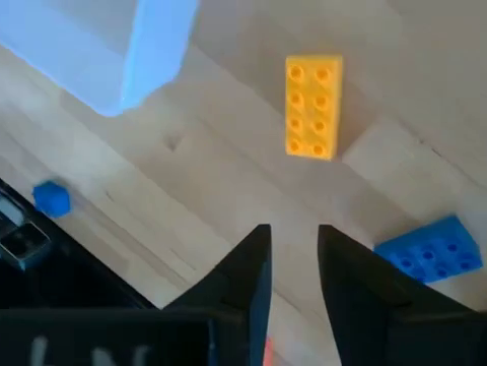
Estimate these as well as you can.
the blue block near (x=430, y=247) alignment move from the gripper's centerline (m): right by 0.103, then down by 0.069
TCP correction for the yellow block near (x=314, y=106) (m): right by 0.018, then up by 0.027
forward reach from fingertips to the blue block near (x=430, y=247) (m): 0.106
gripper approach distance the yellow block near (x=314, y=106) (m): 0.118
